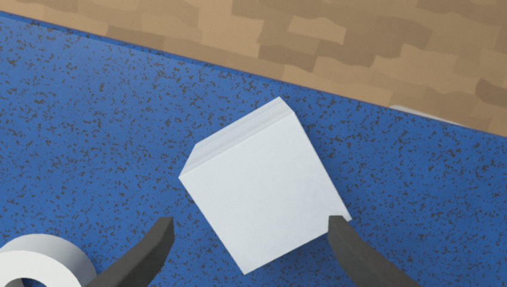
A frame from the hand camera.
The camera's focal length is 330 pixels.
From the end effector fingertips to the cube it is 19 millimeters.
The gap between the jaw tips and pixel <216, 104> is about 84 millimeters.
Pixel <294, 123> is located 49 millimeters from the end effector's fingertips.
In the left-right direction, pixel <73, 157> is displaced from the claw by 109 millimeters left.
The forward offset of pixel <73, 157> from the gripper's fingertips along the approach axis is 66 millimeters.
